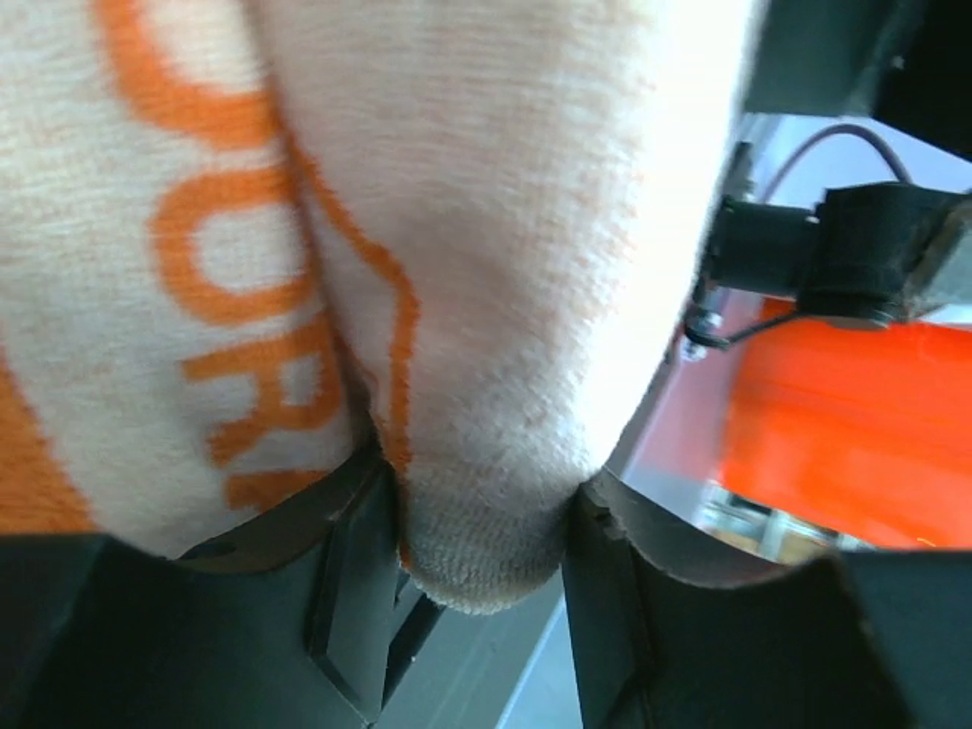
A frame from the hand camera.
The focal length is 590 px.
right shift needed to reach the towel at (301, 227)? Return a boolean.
false
